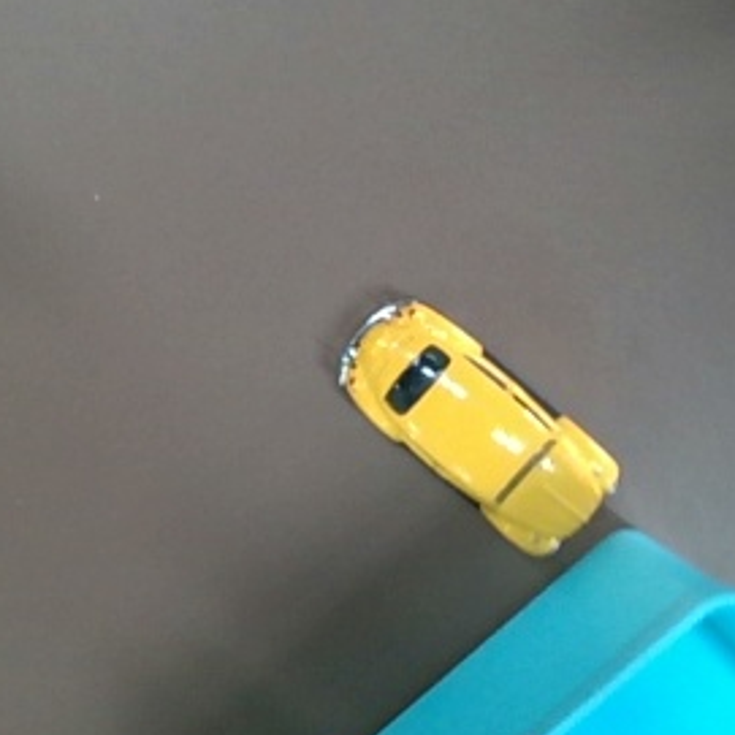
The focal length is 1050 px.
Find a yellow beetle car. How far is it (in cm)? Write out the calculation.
Location: (416, 372)
Edge pixels: (361, 328), (587, 519)
Span in pixels = √((587 - 361)² + (519 - 328)²) = 296 px
Real span ≈ 10.8 cm
Distance = focal length × real span / span in pixels = 1050 × 10.8 / 296 = 38.3 cm
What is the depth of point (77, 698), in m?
0.417
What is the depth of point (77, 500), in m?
0.404
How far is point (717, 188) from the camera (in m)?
0.380
